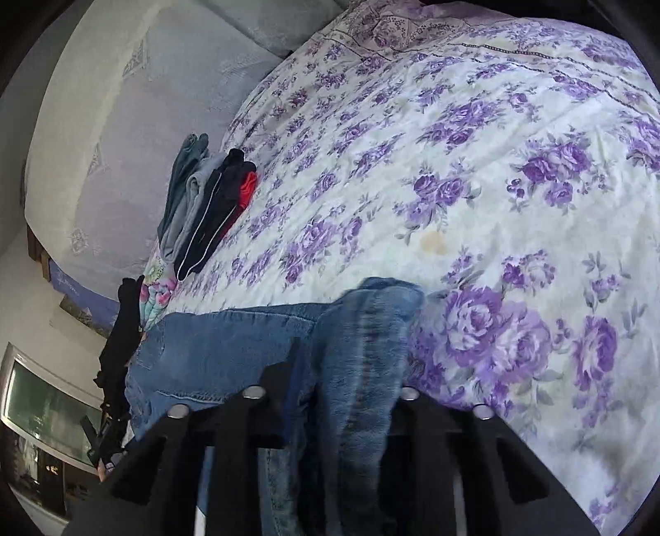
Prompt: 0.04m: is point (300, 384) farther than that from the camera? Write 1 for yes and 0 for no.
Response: 1

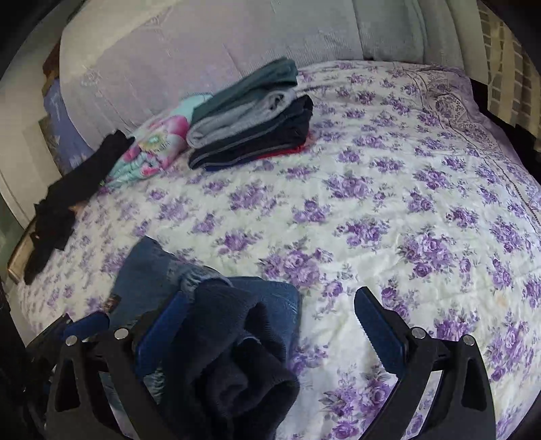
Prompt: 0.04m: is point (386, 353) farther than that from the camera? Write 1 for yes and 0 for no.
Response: 1

